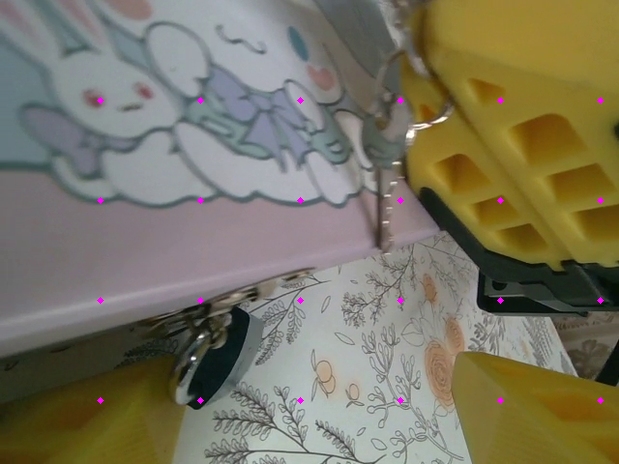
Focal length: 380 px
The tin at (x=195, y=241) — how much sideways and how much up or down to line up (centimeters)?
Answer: 2 left, 5 up
